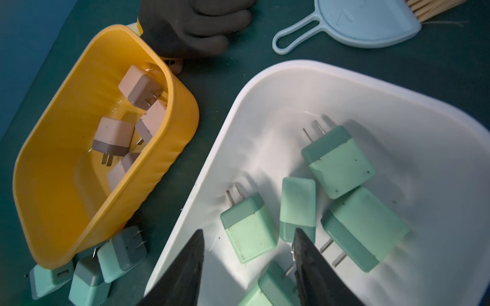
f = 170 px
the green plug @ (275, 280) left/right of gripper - Right.
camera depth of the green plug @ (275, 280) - 14.3 centimeters.
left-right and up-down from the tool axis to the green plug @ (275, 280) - Right 2.1 centimeters and down 7.0 centimeters.
